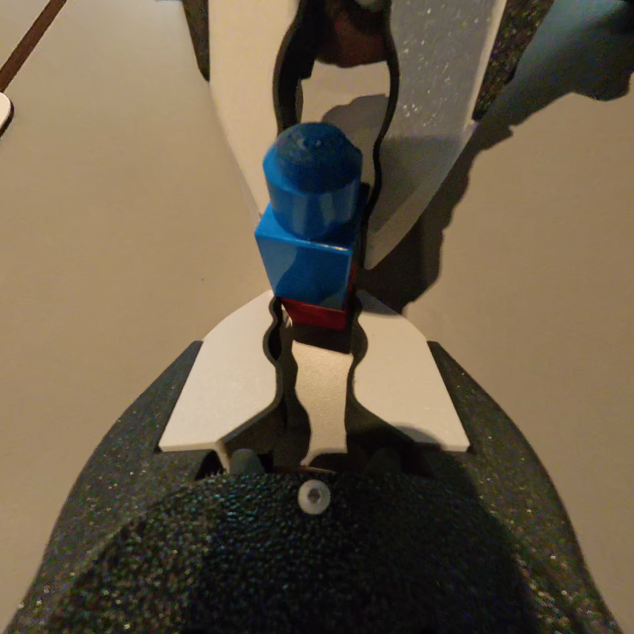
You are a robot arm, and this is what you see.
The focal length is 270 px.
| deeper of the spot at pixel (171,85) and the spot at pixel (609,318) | spot at pixel (171,85) |
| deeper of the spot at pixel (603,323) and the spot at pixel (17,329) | spot at pixel (17,329) |
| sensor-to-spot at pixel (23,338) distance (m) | 0.166 |
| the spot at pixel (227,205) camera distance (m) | 0.184 |
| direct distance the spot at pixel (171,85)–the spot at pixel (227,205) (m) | 0.138 |
